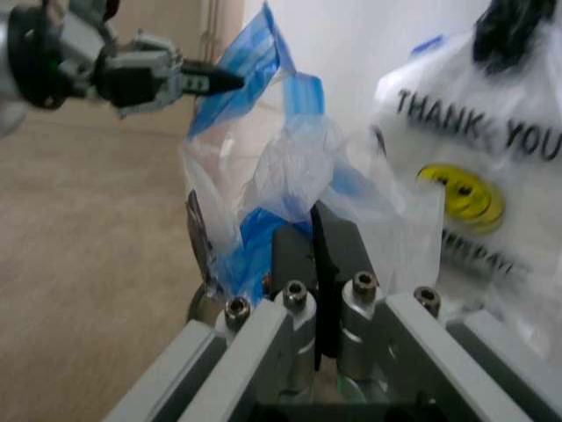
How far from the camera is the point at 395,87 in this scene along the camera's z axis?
1.599ft

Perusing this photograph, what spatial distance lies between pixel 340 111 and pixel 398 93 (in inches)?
7.04

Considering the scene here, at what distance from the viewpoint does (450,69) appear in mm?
447

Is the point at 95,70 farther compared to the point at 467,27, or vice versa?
the point at 467,27

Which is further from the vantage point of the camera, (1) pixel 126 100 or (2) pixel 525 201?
(2) pixel 525 201

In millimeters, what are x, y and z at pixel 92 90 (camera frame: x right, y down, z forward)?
(-169, -83, 256)

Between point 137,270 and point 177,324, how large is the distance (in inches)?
9.69

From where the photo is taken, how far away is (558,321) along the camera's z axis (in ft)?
1.171

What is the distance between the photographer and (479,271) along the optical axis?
42.6 centimetres

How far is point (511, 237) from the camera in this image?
15.44 inches

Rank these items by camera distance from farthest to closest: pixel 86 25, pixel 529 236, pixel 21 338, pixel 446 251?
1. pixel 21 338
2. pixel 446 251
3. pixel 529 236
4. pixel 86 25

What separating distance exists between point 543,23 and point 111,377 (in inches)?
33.38

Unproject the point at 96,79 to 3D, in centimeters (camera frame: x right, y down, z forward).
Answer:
(-16.4, -9.0, 25.4)

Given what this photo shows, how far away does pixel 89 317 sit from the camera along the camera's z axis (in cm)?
68.0

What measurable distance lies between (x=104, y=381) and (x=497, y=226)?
0.717m

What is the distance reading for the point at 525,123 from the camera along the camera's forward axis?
1.243 feet

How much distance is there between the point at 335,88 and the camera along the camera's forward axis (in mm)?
660

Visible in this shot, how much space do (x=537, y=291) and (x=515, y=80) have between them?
0.218 meters

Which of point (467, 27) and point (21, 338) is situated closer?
point (467, 27)

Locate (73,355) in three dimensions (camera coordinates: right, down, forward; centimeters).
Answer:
(-42.8, 22.2, 58.7)

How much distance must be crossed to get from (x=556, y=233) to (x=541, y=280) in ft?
0.162

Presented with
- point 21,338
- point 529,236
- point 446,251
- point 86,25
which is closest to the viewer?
point 86,25

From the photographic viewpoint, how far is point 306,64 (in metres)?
0.722
